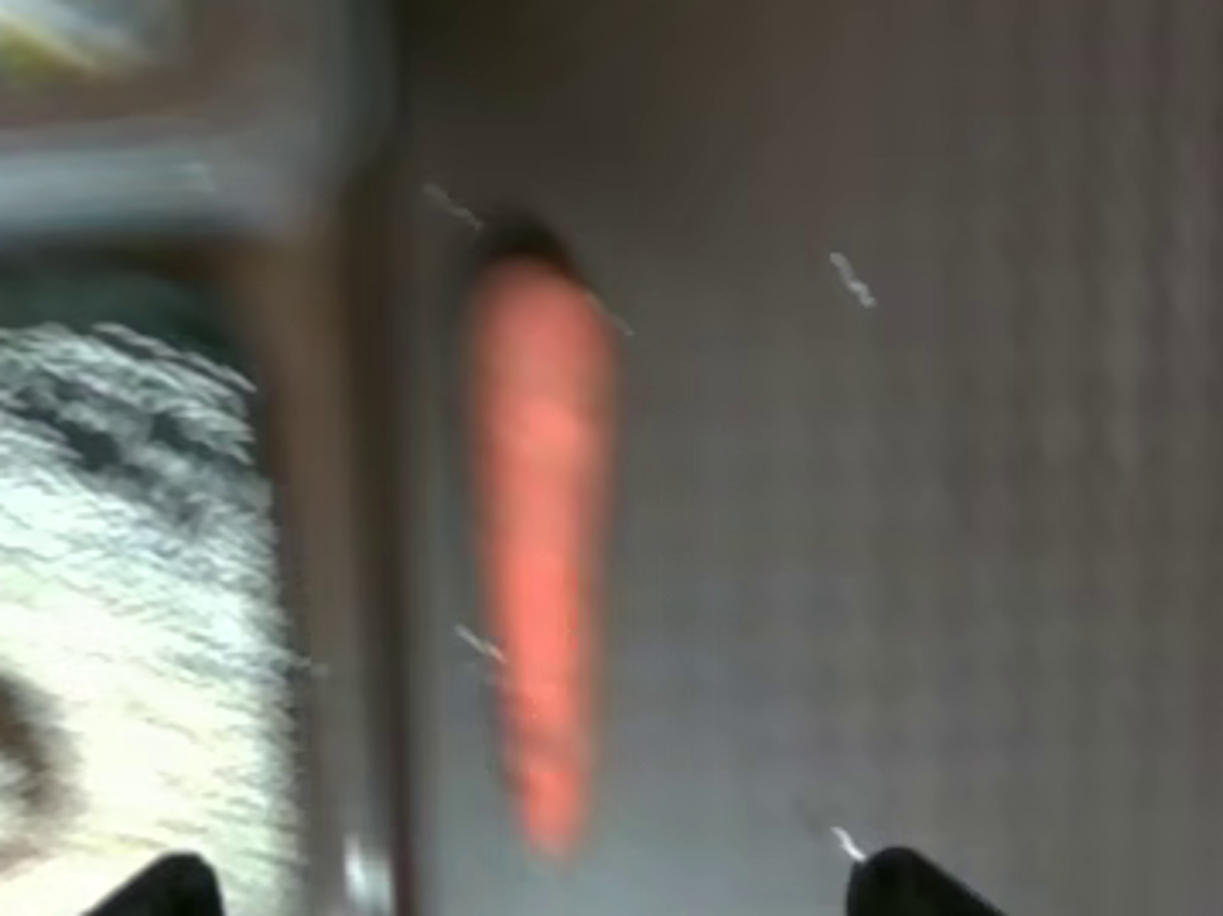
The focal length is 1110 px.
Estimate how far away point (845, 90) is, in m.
0.265
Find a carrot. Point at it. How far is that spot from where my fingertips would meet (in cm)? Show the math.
Where the fingertips would meet: pixel (527, 907), depth ~ 9.5 cm
Carrot: pixel (541, 336), depth ~ 24.0 cm
Ahead = object depth - fingertip depth = 24.0 - 9.5 = 14.5 cm
Right of the fingertips ~ 0.2 cm
Down from the fingertips ~ -7.2 cm
Total distance = sqrt(ahead**2 + right**2 + down**2) = sqrt(14.5**2 + 0.2**2 + (-7.2)**2) = 16.2 cm
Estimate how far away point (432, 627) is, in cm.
26.5
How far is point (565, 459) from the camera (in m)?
0.242
